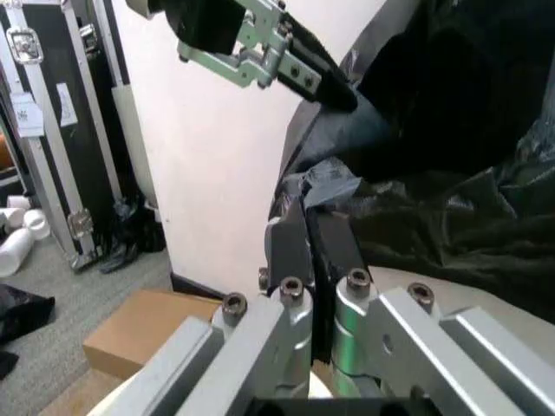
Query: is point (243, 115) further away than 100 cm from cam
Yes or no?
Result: no
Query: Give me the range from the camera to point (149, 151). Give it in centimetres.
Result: 77.6
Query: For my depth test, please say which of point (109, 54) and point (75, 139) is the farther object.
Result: point (109, 54)
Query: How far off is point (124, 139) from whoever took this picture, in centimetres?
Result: 118.5
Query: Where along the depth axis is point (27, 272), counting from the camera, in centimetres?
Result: 116.3
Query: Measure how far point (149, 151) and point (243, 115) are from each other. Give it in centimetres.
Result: 35.9
